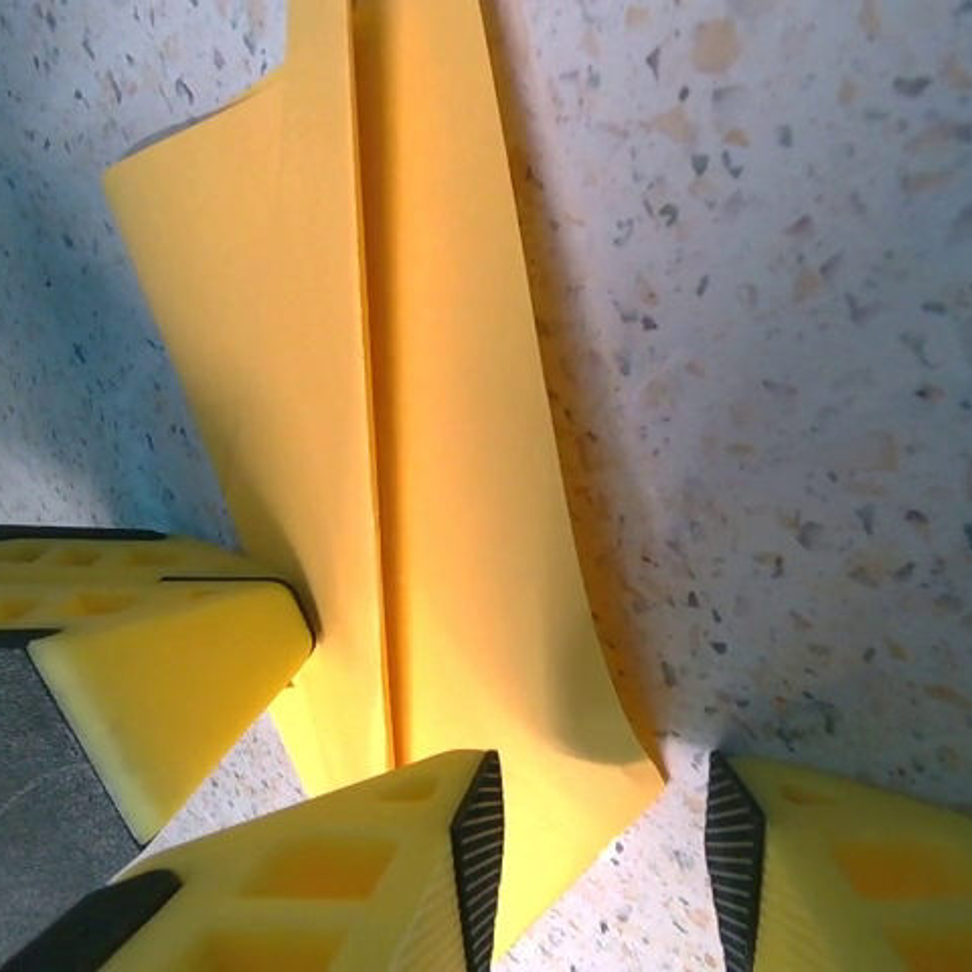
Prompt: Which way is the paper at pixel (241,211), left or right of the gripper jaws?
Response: Left.

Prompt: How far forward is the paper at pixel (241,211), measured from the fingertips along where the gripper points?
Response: Approximately 0.052m.

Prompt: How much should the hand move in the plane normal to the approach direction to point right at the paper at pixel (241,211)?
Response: Left by 0.053m; up by 0.058m.

